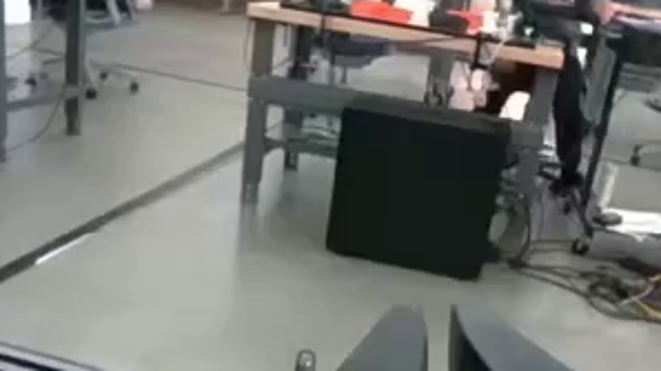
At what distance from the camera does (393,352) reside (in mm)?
86

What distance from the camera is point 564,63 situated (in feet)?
8.672

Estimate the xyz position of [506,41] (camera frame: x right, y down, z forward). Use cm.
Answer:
(63.5, -51.4, 257.4)

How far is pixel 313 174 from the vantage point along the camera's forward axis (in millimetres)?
3517

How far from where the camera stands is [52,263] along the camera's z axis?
2.321m

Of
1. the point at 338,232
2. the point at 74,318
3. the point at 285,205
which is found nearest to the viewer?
the point at 74,318

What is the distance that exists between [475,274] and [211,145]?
1613 mm

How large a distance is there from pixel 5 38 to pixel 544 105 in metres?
2.367

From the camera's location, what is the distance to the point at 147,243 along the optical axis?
2541 millimetres

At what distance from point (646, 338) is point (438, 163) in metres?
0.968

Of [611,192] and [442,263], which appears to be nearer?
[442,263]

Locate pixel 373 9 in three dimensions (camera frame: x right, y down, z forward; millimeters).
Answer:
(159, -618, 2590)

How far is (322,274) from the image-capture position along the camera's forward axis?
98.16 inches

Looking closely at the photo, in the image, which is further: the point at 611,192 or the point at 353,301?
the point at 611,192

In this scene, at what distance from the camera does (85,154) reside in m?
3.336

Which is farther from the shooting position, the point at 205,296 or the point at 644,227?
the point at 644,227

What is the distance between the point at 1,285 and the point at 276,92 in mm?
1284

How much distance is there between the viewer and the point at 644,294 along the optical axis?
2764mm

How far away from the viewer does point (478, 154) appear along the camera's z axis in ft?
8.427

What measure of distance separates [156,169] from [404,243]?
1.232 metres

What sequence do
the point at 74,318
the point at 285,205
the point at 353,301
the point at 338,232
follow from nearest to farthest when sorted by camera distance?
the point at 74,318
the point at 353,301
the point at 338,232
the point at 285,205

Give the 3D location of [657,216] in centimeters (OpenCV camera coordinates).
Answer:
(159.2, 15.0, 339.2)

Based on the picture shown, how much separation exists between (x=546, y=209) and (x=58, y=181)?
2122 millimetres
